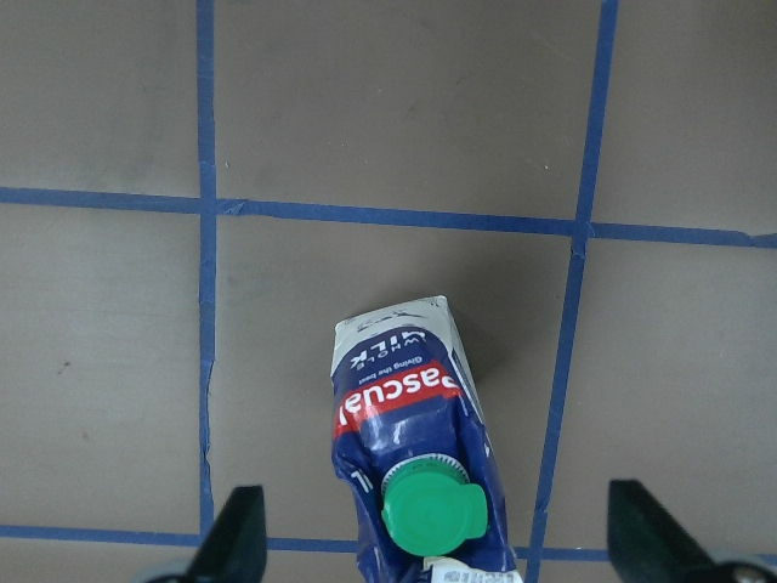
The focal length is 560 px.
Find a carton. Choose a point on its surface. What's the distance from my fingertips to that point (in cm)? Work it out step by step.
Where the fingertips would meet: pixel (433, 498), depth ≈ 16.0 cm
Carton: pixel (401, 388), depth ≈ 21.0 cm
Ahead = object depth - fingertip depth = 21.0 - 16.0 = 5.0 cm
Right of the fingertips ≈ -0.9 cm
Down from the fingertips ≈ -2.2 cm
Total distance = √(ahead² + right² + down²) = √(5.0² + (-0.9)² + (-2.2)²) = 5.5 cm
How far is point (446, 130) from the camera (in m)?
0.346
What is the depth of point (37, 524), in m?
0.399
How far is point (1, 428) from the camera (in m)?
0.382
